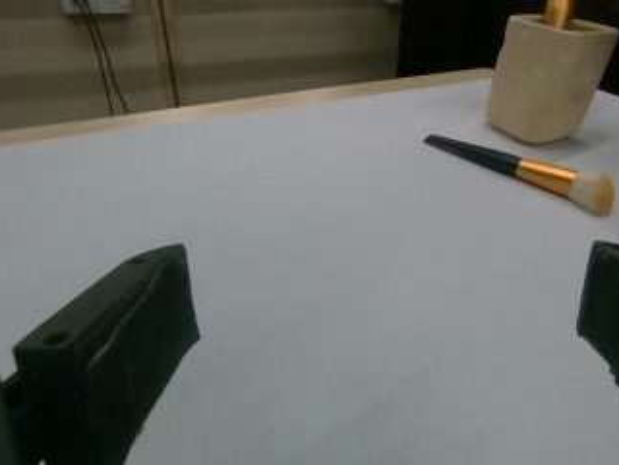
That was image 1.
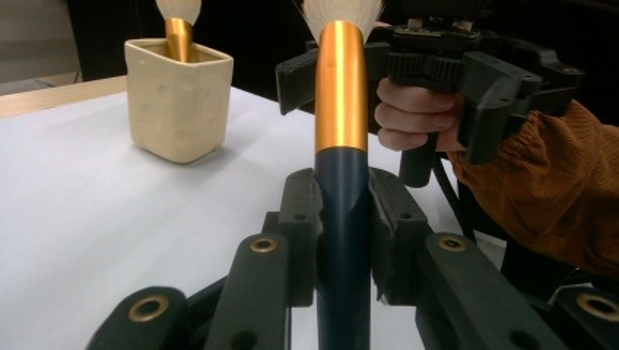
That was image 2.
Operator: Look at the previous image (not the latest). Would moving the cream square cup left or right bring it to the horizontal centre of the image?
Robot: left
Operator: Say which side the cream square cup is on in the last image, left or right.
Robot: left
